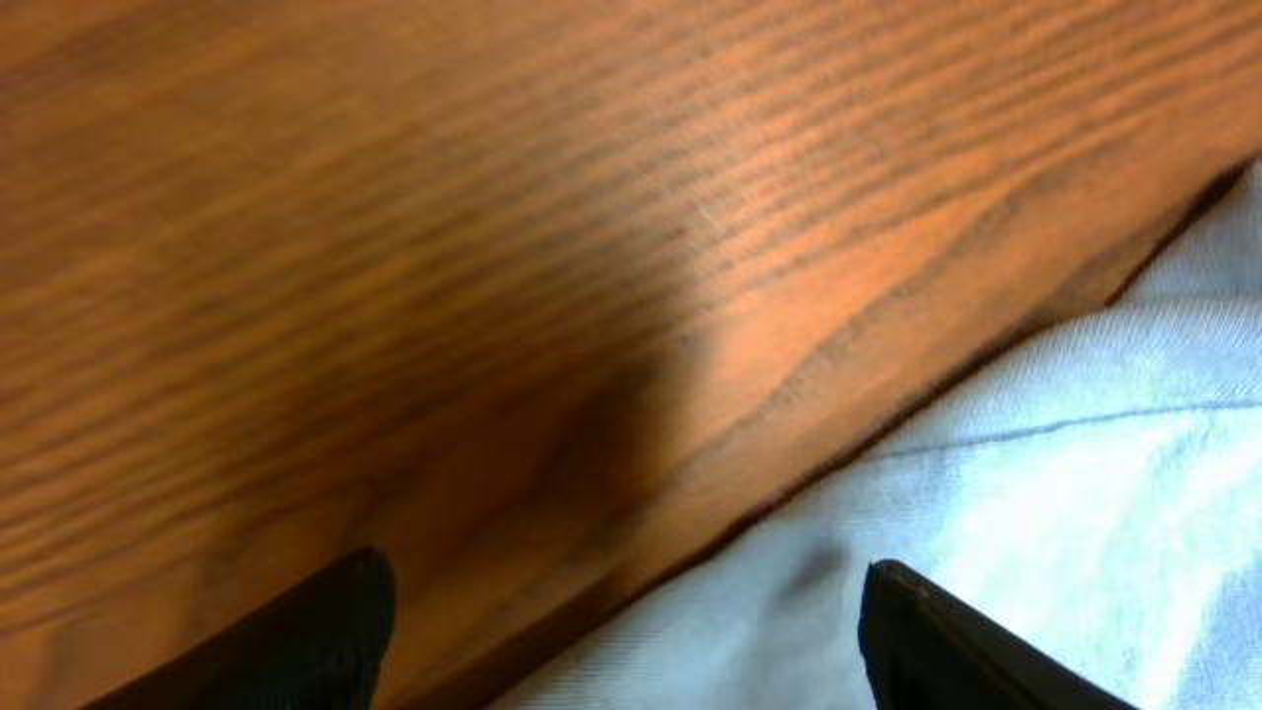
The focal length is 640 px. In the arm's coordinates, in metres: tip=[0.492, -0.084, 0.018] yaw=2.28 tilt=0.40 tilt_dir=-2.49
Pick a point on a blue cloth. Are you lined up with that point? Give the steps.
Blue cloth: at (1085, 452)
Where the gripper would land: (624, 531)
Offset right in the image ≈ 0.087 m
Offset up in the image ≈ 0.015 m
Image right, in the arm's axes = (cos(yaw), sin(yaw)) = (cos(2.28), sin(2.28)) = (-0.651, 0.759)
Image up, in the arm's axes = (-sin(yaw), cos(yaw)) = (-0.759, -0.651)
Move = offset right × image right + offset up × image up = 0.087 × (-0.651, 0.759) + 0.015 × (-0.759, -0.651) = (-0.068, 0.056) m
Goal = tip + move = (0.492, -0.084) + (-0.068, 0.056) = (0.424, -0.028) m
Distance to move = √((-0.068)² + 0.056²) = 0.088 m
Lined up (within 0.02 m)? 0.088 ≥ 0.02, so no
